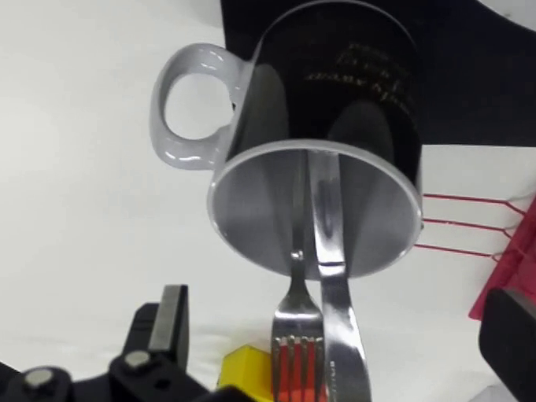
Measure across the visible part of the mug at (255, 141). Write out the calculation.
True size ≈ 10.9 cm
Endpoints: (154, 147), (417, 134)
Apparent size = √((417 - 154)² + (147 - 134)²) = 263 px
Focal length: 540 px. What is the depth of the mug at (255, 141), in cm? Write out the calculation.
Distance = focal length × true size / apparent size = 540 × 10.9 / 263 = 22.4 cm
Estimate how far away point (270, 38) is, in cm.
25.5
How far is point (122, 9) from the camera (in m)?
0.28
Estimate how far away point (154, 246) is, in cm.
44.4
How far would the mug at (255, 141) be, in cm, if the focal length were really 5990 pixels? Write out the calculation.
Distance = focal length × true size / apparent size = 5990 × 10.9 / 263 = 248.3 cm
